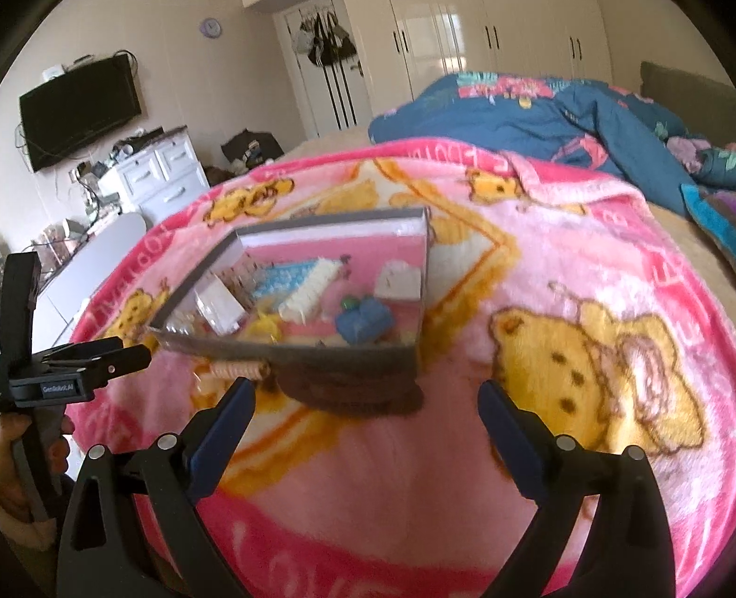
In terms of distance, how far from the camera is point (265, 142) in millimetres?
1970

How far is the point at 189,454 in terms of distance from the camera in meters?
0.060

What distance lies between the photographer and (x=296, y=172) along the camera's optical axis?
643 millimetres

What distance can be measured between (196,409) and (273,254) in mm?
251

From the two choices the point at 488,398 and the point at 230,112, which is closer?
the point at 488,398

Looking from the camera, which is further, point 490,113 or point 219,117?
point 219,117

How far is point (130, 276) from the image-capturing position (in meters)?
0.455

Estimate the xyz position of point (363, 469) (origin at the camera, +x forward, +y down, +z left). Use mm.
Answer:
(161, 109, 3)

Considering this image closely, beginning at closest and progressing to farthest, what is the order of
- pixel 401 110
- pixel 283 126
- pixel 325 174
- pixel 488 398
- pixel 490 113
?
pixel 488 398 → pixel 490 113 → pixel 325 174 → pixel 401 110 → pixel 283 126

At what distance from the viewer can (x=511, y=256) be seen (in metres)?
0.297

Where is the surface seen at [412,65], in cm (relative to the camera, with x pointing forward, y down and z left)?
(188.0, -204.9, -38.9)

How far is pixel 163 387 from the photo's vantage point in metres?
0.239

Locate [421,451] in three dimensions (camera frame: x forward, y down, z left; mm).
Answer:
(164, 98, -34)

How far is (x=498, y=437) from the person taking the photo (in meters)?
0.085

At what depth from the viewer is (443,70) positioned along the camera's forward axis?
72.81 inches

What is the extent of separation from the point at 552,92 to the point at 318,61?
10.084ft

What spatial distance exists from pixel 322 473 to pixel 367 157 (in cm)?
63.5

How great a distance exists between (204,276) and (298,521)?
34.3cm

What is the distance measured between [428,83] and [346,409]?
271.4 centimetres

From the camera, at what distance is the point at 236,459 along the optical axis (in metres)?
0.176

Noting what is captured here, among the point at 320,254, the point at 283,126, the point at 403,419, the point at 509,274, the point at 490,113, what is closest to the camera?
the point at 403,419

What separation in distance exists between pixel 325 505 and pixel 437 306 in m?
0.201

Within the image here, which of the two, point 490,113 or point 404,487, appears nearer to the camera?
point 404,487
